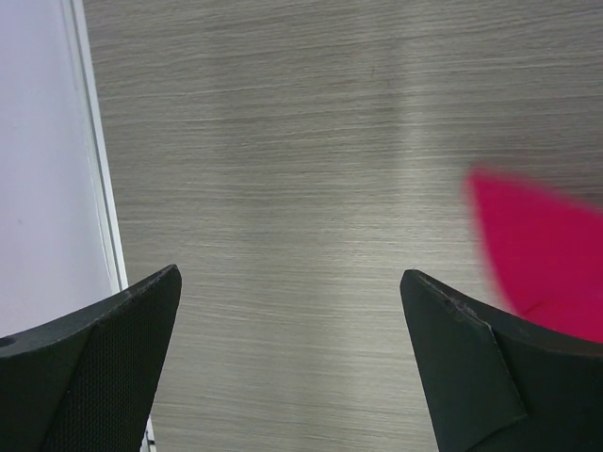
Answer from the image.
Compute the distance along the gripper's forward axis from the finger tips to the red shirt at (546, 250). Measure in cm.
9.5 cm.

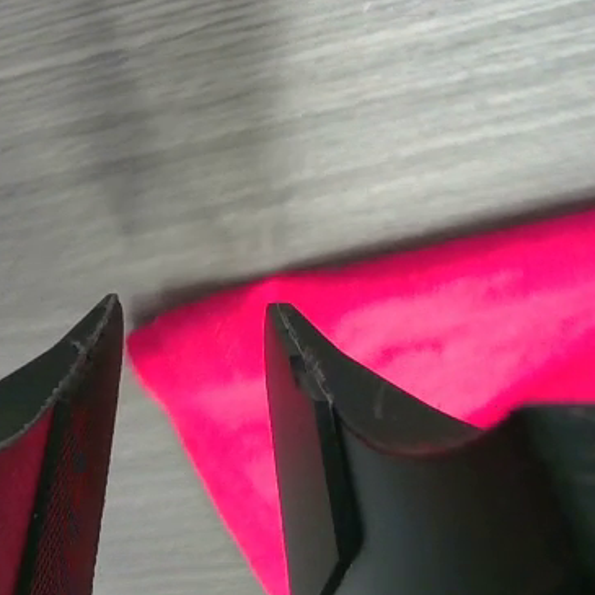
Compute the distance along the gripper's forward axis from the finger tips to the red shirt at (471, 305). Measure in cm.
0.6 cm.

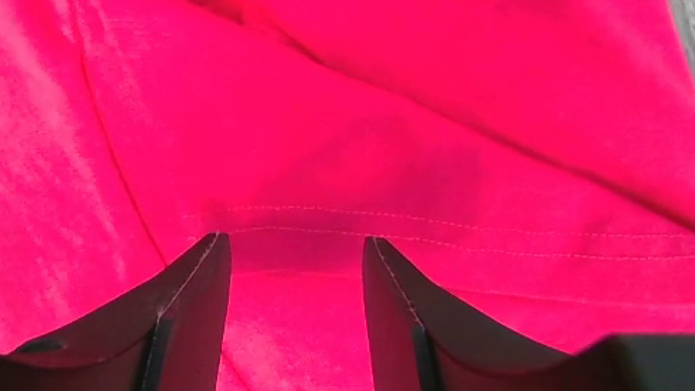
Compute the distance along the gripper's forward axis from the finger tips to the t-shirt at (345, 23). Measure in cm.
4.6 cm.

